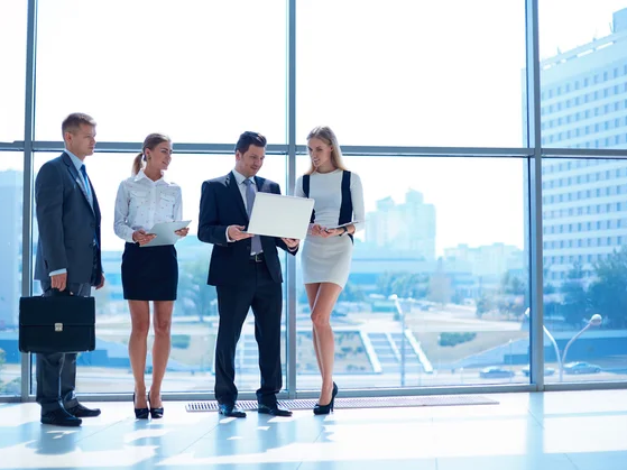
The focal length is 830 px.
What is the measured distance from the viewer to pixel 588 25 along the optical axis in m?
5.21

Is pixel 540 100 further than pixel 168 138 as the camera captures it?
Yes

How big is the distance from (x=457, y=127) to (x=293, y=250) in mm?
1454

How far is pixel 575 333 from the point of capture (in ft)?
17.0

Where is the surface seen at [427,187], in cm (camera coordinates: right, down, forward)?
(70, -29, 508)

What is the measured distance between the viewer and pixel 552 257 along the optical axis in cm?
515

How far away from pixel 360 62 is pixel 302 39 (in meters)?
0.38

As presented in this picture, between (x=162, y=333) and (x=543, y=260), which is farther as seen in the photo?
(x=543, y=260)

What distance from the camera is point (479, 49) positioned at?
16.7 feet

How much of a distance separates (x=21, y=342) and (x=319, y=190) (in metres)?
1.66

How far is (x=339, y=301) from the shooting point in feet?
16.3

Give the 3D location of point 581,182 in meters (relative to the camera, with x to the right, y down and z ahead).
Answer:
(1.68, -0.33, 5.20)

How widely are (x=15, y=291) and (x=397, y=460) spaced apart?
269 centimetres

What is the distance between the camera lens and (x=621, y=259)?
5273mm

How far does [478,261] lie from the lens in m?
5.11

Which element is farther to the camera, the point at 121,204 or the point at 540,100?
the point at 540,100

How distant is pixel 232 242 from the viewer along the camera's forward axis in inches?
166

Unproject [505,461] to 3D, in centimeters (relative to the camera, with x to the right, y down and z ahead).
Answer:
(71, 83, 304)

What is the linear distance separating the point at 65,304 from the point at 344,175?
156 centimetres

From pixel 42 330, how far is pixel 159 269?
2.05 feet

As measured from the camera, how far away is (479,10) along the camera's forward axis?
16.7 feet
